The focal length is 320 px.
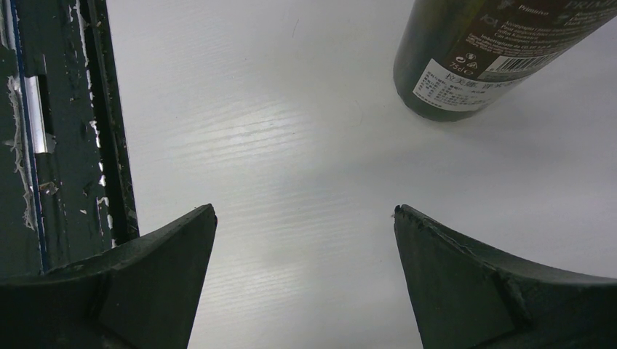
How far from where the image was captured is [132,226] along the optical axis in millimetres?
255

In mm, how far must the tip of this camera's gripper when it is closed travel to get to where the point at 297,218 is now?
88

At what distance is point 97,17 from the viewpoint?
0.28m

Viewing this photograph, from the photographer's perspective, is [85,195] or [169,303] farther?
[85,195]

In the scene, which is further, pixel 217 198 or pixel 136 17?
pixel 136 17

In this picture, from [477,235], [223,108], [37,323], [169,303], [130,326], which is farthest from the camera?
[223,108]

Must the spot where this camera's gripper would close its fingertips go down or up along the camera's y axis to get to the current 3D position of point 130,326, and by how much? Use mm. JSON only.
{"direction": "down", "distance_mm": 21}

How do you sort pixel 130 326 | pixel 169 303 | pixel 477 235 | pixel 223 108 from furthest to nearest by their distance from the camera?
pixel 223 108
pixel 477 235
pixel 169 303
pixel 130 326

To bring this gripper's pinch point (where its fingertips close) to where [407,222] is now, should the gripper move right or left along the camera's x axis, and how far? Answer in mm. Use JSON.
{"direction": "right", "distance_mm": 43}

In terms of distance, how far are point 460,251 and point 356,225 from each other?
144 mm

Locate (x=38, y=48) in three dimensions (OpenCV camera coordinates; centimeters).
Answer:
(-23.5, -11.2, 27.4)

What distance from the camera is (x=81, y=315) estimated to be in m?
0.06

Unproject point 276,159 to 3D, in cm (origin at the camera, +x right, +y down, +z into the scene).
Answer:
(-2.4, -1.2, 24.3)

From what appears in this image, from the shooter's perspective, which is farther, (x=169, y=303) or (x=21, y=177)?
(x=21, y=177)

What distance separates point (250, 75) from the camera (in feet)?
0.83

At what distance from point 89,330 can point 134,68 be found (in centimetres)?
25.5

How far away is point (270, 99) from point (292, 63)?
34 mm

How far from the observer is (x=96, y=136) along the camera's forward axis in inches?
10.24

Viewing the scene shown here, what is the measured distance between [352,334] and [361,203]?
0.309ft

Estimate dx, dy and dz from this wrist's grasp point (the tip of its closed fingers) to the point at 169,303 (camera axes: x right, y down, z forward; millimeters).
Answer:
(-42, 24, -50)

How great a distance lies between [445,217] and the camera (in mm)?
225

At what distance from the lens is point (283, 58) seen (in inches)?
9.86

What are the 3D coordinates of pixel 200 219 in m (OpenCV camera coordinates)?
(-0.043, 0.018, 0.128)

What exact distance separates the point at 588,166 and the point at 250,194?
0.24m

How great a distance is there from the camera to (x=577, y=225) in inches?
8.46

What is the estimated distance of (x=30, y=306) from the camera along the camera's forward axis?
1.99 inches

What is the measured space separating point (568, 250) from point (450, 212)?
0.08m
